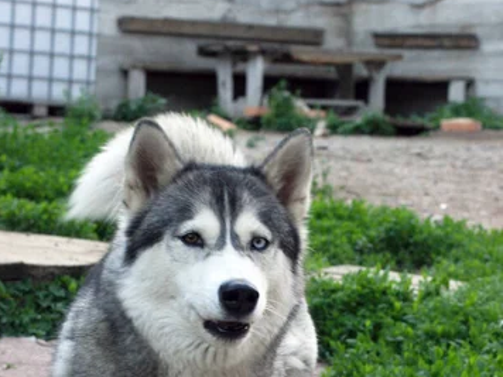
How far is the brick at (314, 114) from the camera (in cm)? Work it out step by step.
Opposite edges: (300, 111), (326, 115)
Physical size ≈ 29.7 cm
Size in pixels = √((326 - 300)² + (115 - 111)²) = 26 px
Focal length ≈ 1260 px
Depth = focal length · physical size / size in pixels = 1260 · 29.7 / 26 = 1439.3 cm
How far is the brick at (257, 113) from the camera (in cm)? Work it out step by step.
Opposite edges: (243, 113), (268, 111)
Physical size ≈ 28.9 cm
Size in pixels = √((268 - 243)² + (113 - 111)²) = 25 px
Depth = focal length · physical size / size in pixels = 1260 · 28.9 / 25 = 1456.6 cm
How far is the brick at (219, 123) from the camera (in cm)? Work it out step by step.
Opposite edges: (207, 114), (234, 131)
Physical size ≈ 35.3 cm
Size in pixels = √((234 - 207)² + (131 - 114)²) = 32 px
Depth = focal length · physical size / size in pixels = 1260 · 35.3 / 32 = 1389.9 cm
